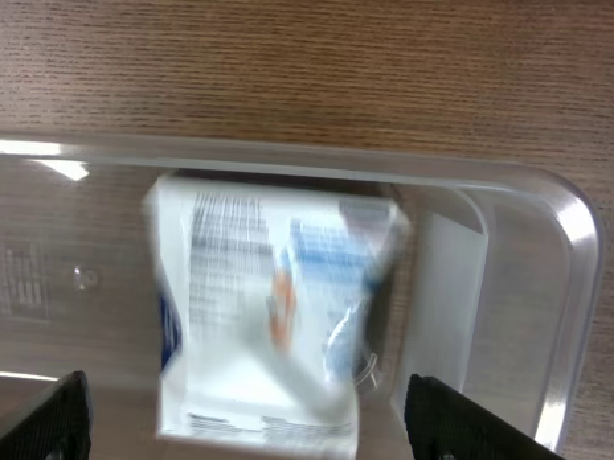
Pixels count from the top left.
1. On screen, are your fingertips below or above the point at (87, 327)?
In the image, the fingertips are below the point at (87, 327).
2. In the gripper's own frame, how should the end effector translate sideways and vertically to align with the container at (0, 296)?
The in-plane displacement from the gripper axis to the container at (0, 296) amounts to 12.7 centimeters left and 4.3 centimeters down.
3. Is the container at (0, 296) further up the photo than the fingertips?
Yes.
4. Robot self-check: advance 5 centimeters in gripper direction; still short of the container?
Yes.
